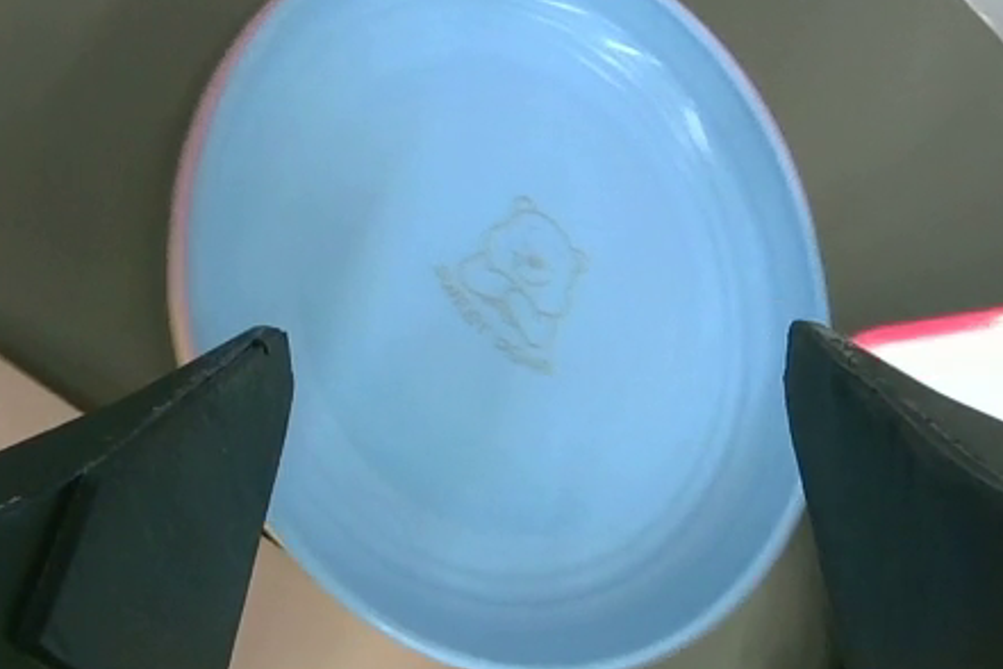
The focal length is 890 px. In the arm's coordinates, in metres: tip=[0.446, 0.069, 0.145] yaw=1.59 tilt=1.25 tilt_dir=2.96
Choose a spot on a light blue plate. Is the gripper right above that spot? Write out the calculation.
Light blue plate: pixel (503, 190)
Where the gripper would land: (342, 407)
Gap right in the image ≈ 0.043 m
Gap up in the image ≈ 0.067 m
Image right, in the arm's axes = (cos(yaw), sin(yaw)) = (cos(1.59), sin(1.59)) = (-0.019, 1.000)
Image up, in the arm's axes = (-sin(yaw), cos(yaw)) = (-1.000, -0.019)
Move = gap right · image right + gap up · image up = 0.043 · (-0.019, 1.000) + 0.067 · (-1.000, -0.019) = (-0.068, 0.042) m
New position = tip + move = (0.446, 0.069) + (-0.068, 0.042) = (0.378, 0.111) m
Distance to move = √((-0.068)² + 0.042²) = 0.080 m
Lined up (within 0.02 m)? 0.080 ≥ 0.02, so no
